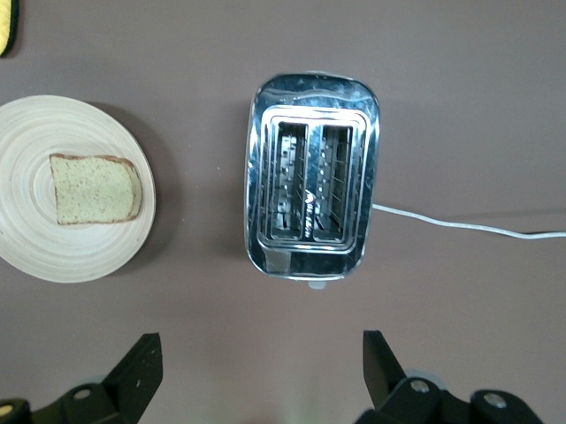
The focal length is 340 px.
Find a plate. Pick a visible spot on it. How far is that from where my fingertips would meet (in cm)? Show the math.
Where the fingertips would meet: at (262, 337), depth ≈ 16.4 cm
Plate: at (40, 125), depth ≈ 53.4 cm
Ahead = object depth - fingertip depth = 53.4 - 16.4 = 37.0 cm
Right of the fingertips ≈ -37.5 cm
Down from the fingertips ≈ -19.8 cm
Distance = √(ahead² + right² + down²) = √(37.0² + (-37.5)² + (-19.8)²) = 56.3 cm
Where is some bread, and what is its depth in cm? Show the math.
Position in the image: (97, 187)
Opposite edges: (55, 189), (141, 186)
Apparent size = √((141 - 55)² + (189 - 186)²) = 86 px
Real size ≈ 14.3 cm
Depth = focal length · real size / apparent size = 340 · 14.3 / 86 = 56.5 cm
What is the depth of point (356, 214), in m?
0.419
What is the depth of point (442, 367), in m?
0.658
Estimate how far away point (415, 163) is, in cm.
58.2
